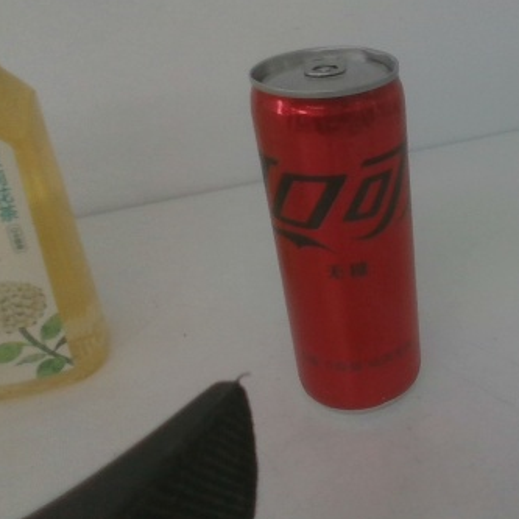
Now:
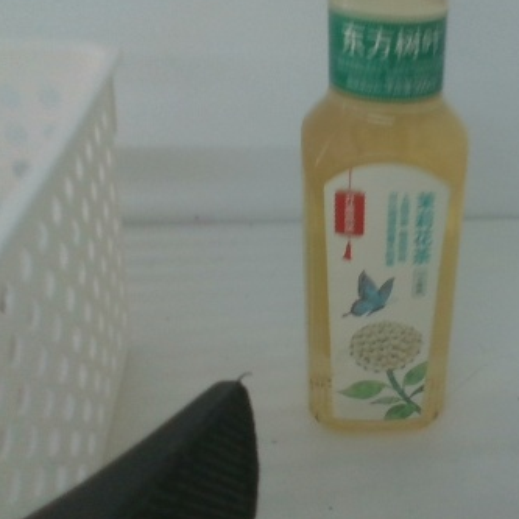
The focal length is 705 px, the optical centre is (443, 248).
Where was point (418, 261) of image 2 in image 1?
[6, 218]
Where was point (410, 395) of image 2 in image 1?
[54, 348]
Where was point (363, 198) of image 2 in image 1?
out of view
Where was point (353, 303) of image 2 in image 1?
out of view
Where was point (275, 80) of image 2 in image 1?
out of view
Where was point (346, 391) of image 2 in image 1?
out of view
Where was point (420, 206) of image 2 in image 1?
out of view
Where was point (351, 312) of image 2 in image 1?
out of view
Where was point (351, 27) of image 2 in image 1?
out of view
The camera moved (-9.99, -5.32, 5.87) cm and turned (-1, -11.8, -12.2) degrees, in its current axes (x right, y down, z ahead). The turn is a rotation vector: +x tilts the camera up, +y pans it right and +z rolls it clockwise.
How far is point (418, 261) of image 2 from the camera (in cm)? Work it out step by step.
In image 1: (6, 218)
Lens distortion: small
With the camera's turn undone = (6, 218) rotated by (1, 11.8, 12.2) degrees = (200, 140)
Disparity in x = 200 - 418 = -218 px
Pixels from centre = 200 - 443 = -243 px
Depth = (focal length * move right - pixels from centre * move ahead) / disparity = (705 * (-9.99) - (-243) * 5.87) / (-218) = (-7042.95 - (-1426.41)) / (-218) = -5616.54 / (-218) = 25.8 cm
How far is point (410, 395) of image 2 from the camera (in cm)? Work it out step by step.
In image 1: (54, 348)
Lens distortion: small
With the camera's turn undone = (54, 348) rotated by (1, 11.8, 12.2) degrees = (216, 265)
Disparity in x = 216 - 410 = -194 px
Pixels from centre = 216 - 443 = -227 px
Depth = (focal length * move right - pixels from centre * move ahead) / disparity = (705 * (-9.99) - (-227) * 5.87) / (-194) = (-7042.95 - (-1332.49)) / (-194) = -5710.46 / (-194) = 29.4 cm
